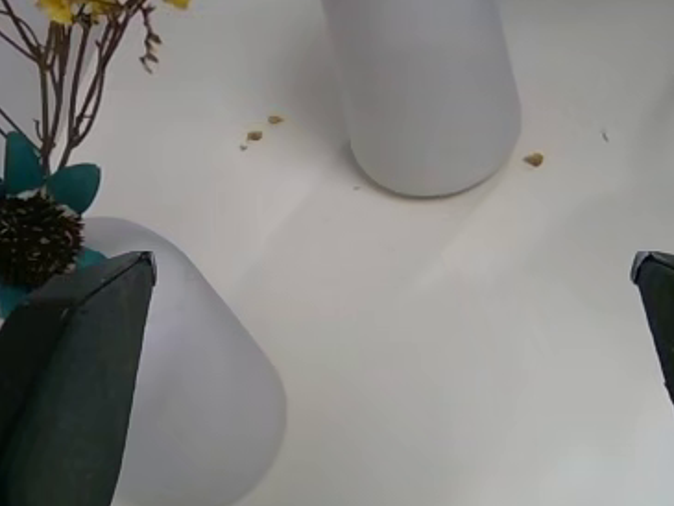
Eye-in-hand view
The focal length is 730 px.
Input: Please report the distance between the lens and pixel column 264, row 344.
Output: 0.316 m
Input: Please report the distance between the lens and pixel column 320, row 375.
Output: 0.301 m
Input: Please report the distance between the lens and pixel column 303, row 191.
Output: 0.354 m
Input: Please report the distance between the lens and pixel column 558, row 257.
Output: 0.302 m
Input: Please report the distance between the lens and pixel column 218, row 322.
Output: 0.238 m
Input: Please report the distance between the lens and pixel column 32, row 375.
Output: 0.067 m
